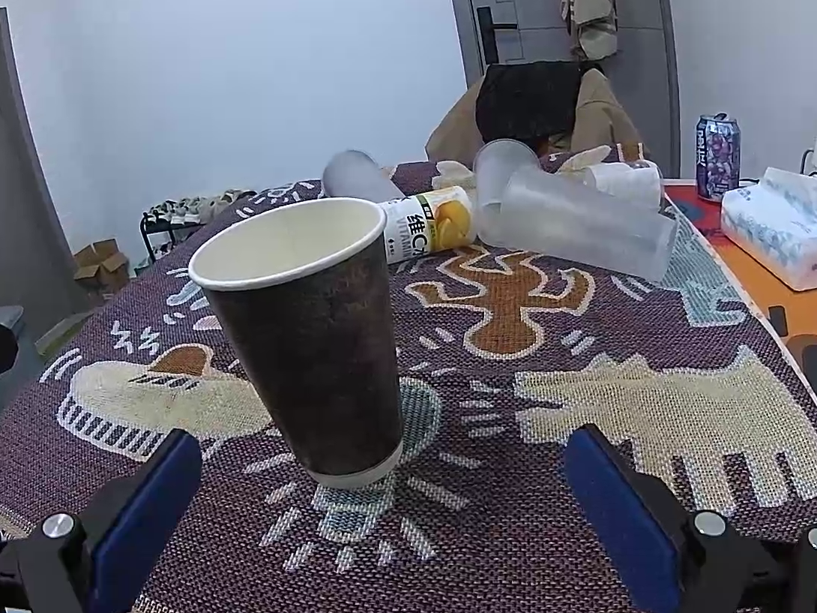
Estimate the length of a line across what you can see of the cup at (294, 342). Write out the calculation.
Real size ≈ 13.4 cm
Opposite edges: (284, 206), (304, 467)
Size in the image = √((304 - 284)² + (467 - 206)²) = 262 px
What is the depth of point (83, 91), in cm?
200.7
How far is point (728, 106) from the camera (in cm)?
108.8
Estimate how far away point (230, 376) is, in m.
0.344
